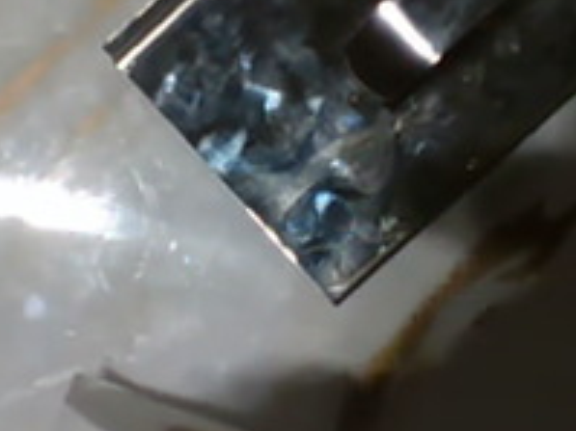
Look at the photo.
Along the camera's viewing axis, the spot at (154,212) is 38.0 cm out.
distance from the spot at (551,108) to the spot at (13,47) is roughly 15.6 cm
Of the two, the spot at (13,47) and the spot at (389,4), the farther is the spot at (13,47).
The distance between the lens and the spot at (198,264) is 38.1 cm.
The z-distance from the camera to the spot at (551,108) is 38.2 cm.
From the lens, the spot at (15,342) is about 37.8 cm away.
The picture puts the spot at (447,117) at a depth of 37.8 cm.
